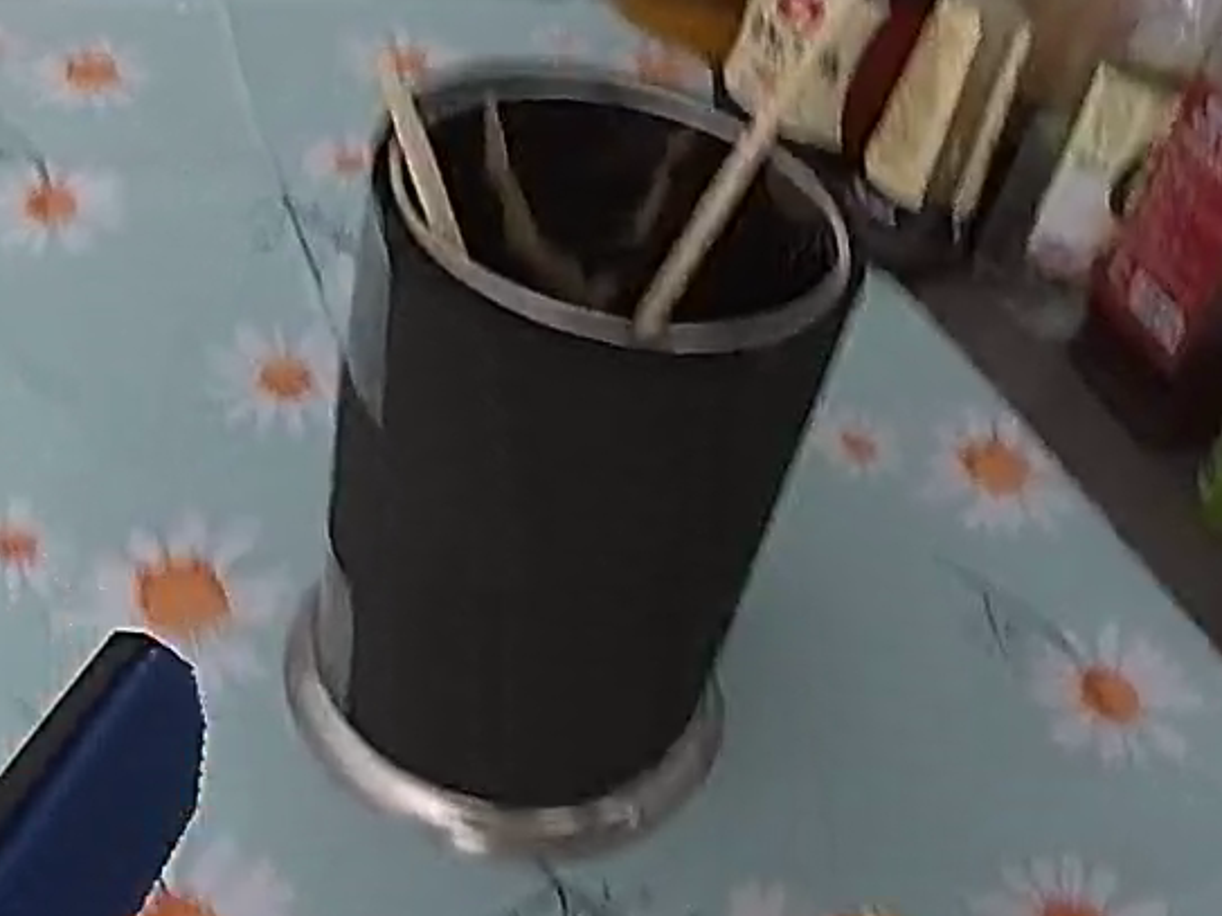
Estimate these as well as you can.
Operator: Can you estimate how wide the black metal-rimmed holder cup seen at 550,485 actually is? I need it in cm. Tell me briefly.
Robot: Probably around 9.6 cm.
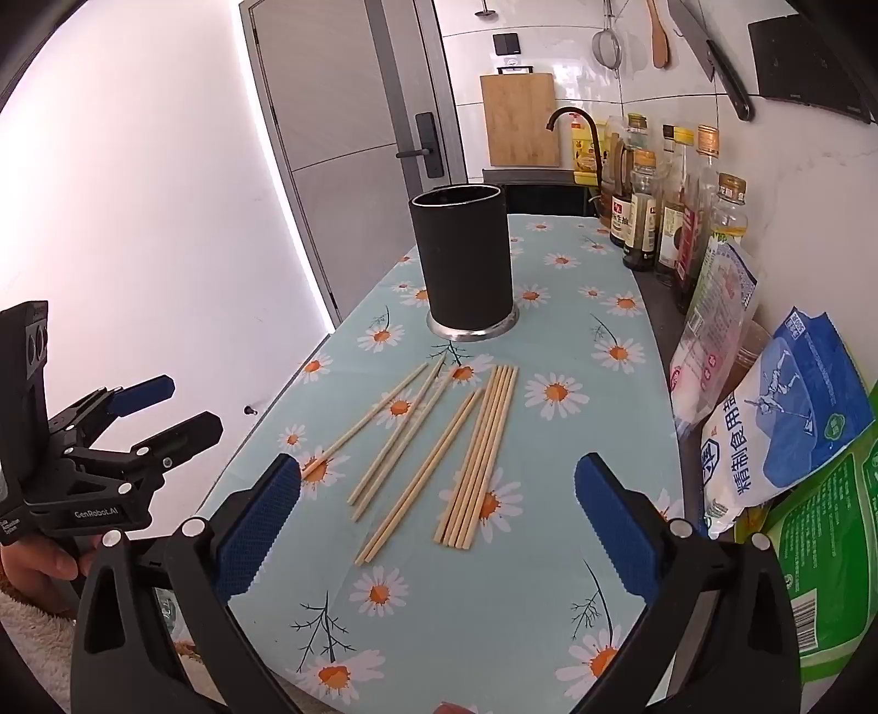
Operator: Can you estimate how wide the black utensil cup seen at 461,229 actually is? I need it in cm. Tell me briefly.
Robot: Probably around 10.0 cm.
